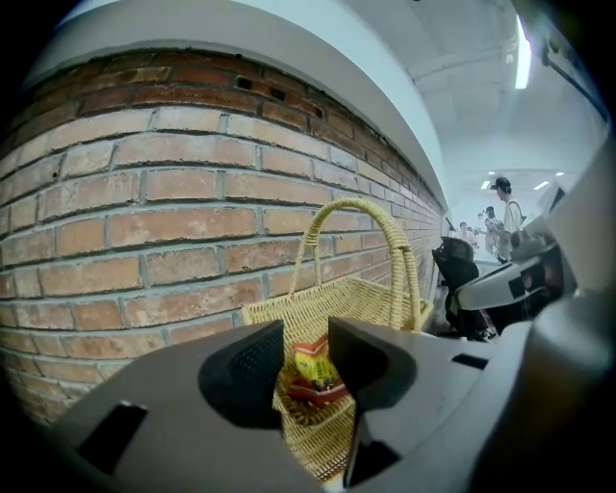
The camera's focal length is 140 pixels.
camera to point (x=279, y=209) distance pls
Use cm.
about 26.2 cm
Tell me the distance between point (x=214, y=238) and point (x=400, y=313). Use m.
about 0.249 m
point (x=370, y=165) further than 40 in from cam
no
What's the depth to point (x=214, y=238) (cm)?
about 20.0 cm
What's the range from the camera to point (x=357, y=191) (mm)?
about 402 mm
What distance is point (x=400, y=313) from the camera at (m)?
about 0.101 m
